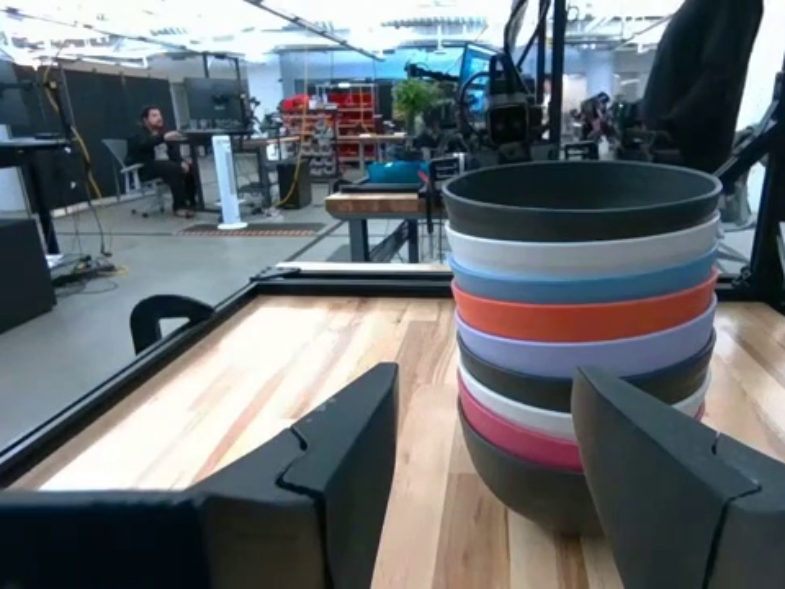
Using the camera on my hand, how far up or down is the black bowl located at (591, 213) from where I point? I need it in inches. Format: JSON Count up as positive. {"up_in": 0.5}
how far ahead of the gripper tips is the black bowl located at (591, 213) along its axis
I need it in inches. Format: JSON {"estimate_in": 4.9}
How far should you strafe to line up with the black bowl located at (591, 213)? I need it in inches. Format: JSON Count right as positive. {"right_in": 2.0}
